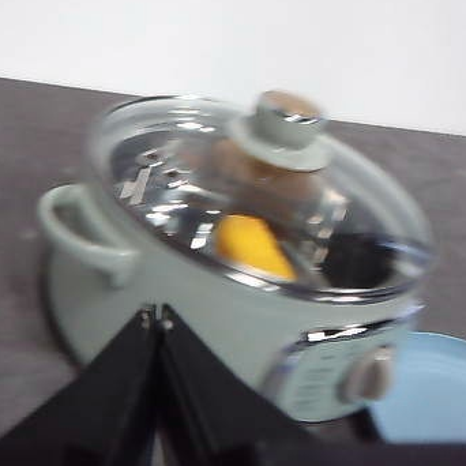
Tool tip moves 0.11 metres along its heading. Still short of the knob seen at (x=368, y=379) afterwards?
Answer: Yes
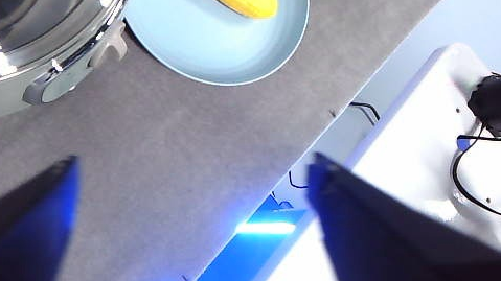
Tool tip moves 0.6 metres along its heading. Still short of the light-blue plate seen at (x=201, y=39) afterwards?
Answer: No
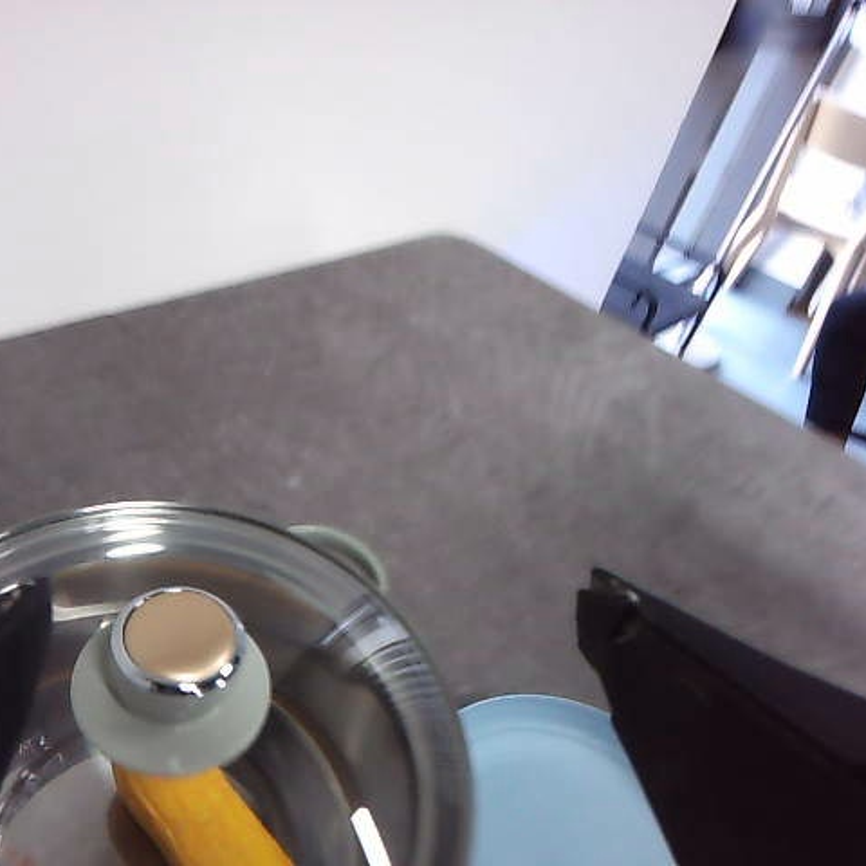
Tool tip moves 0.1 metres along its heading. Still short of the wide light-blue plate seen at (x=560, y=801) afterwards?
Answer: Yes
